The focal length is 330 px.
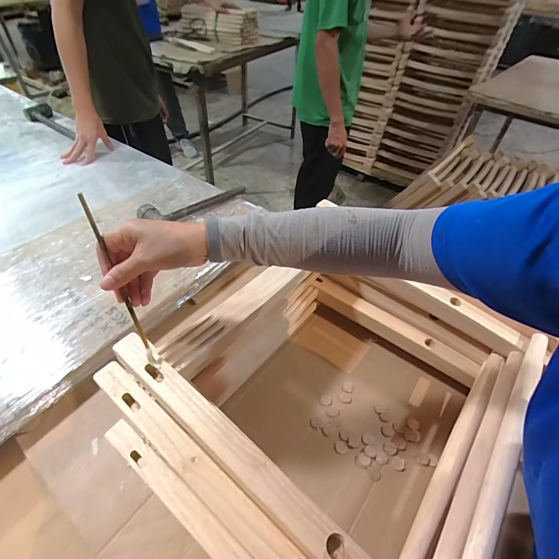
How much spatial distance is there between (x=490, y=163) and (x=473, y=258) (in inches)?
72.57

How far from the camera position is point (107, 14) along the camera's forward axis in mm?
1028

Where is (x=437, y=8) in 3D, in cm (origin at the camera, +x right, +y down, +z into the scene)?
(99.8, -171.2, 206.7)

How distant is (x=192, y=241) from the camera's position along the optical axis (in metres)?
0.322

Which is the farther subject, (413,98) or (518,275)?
(413,98)

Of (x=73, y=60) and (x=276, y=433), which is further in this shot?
(x=73, y=60)

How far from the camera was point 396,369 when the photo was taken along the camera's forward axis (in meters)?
0.639

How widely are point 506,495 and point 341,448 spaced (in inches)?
9.31

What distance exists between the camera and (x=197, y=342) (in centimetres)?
41.1

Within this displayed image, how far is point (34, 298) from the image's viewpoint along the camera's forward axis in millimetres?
629

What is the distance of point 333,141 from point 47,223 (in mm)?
1012

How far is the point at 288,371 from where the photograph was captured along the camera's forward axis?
0.626m

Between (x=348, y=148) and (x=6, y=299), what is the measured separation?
2445 millimetres

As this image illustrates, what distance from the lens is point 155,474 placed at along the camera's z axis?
1.392 feet

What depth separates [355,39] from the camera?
1.185 m

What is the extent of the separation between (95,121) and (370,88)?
6.725 feet

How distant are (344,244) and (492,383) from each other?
1.104ft

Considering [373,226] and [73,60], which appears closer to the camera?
[373,226]

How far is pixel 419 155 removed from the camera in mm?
2441

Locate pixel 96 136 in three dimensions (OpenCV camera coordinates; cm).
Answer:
(-58.5, -45.8, 104.6)

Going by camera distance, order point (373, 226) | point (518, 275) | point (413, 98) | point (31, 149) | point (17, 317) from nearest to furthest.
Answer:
1. point (518, 275)
2. point (373, 226)
3. point (17, 317)
4. point (31, 149)
5. point (413, 98)

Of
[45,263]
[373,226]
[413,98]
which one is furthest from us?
[413,98]

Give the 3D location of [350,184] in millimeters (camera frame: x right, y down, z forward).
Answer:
(576, -767, 2644)
